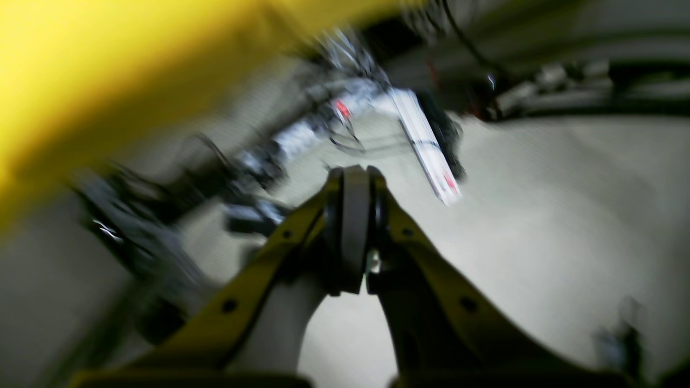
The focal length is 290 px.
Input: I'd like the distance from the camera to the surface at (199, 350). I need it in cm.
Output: 5.3 cm.
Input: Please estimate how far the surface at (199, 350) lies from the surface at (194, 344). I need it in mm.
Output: 2 mm.
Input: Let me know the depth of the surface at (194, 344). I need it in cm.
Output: 5.4 cm.
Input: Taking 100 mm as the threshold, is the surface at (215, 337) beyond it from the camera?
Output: No.
